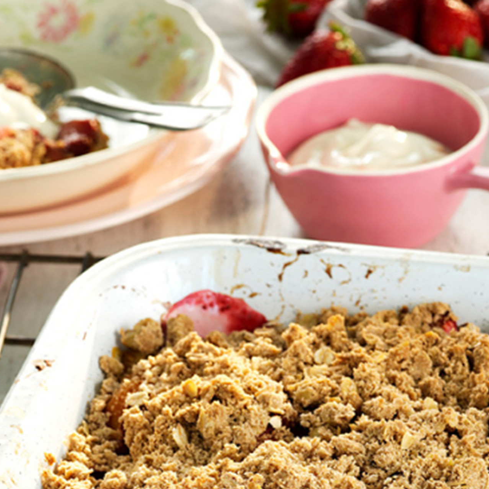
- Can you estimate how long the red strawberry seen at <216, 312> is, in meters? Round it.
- 0.03 m
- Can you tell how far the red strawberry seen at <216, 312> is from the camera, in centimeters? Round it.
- 44 cm
